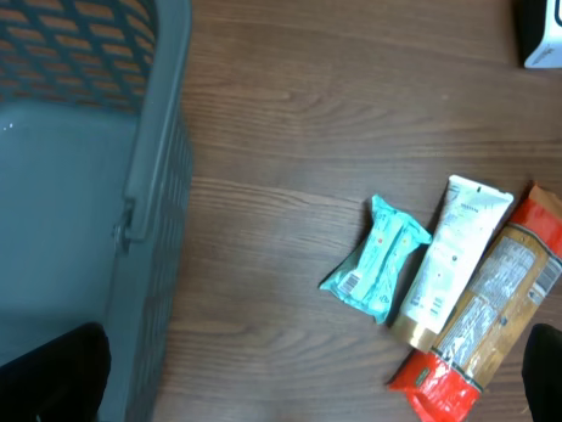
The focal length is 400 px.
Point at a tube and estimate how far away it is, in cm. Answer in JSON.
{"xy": [475, 204], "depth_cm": 46.6}
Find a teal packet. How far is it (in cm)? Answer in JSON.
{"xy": [361, 281], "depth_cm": 43.8}
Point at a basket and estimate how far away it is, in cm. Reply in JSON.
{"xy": [56, 162], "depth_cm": 43.7}
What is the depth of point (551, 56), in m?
0.50
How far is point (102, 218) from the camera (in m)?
0.43
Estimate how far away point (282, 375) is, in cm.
44.7
